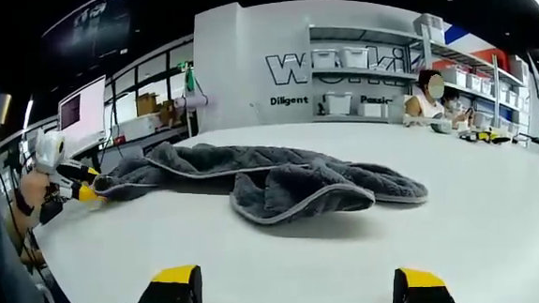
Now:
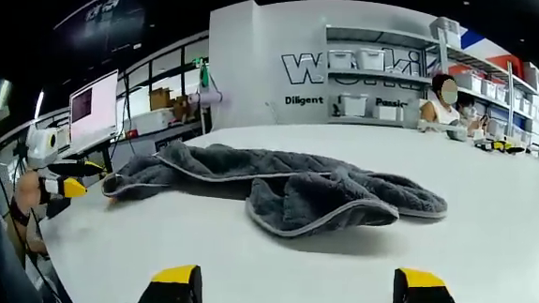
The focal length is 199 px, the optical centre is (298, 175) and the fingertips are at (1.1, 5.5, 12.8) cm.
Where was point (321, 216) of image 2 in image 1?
[297, 202]
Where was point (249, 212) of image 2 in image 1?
[233, 205]
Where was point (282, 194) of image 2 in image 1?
[263, 186]
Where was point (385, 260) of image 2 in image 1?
[364, 243]
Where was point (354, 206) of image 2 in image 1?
[330, 190]
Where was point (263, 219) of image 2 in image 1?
[246, 210]
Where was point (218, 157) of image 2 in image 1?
[203, 155]
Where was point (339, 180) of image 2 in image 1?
[316, 168]
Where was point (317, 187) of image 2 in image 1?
[295, 177]
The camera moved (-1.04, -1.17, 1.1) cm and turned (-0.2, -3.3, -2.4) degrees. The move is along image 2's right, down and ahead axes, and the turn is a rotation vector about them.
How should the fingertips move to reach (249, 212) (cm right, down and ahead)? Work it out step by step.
In image 1: (233, 205)
Lens distortion: small
Corrected for the turn = (233, 205) rotated by (0.2, 3.3, 2.4) degrees = (244, 201)
Disparity in y = 201 − 212 = -11 px
Pixels from centre = 201 − 175 = 26 px
Depth = (focal length × move down − pixels from centre × move ahead) / disparity = (199 × (-1.17) − 26 × 1.1) / (-11) = (-232.83 − 28.6) / (-11) = -261.43 / (-11) = 23.8 cm
Right of the camera ≈ -6.0 cm
Down from the camera ≈ 4.5 cm
From the fingertips = (right, down, depth) − fingertips = (-6.0, 4.5, 23.8) − (1.1, 5.5, 12.8) = (-7.1, -1.0, 11.0) cm
Between the fingers? no
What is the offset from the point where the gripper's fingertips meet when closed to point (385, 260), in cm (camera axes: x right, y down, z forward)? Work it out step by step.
In image 1: (364, 243)
Lens distortion: too large to triangulate
Depth ≈ 15.8 cm
Right of the camera ≈ 8.0 cm
Down from the camera ≈ 7.7 cm
From the fingertips = (right, down, depth) − fingertips = (8.0, 7.7, 15.8) − (1.1, 5.5, 12.8) = (6.9, 2.2, 3.0) cm
Between the fingers? no
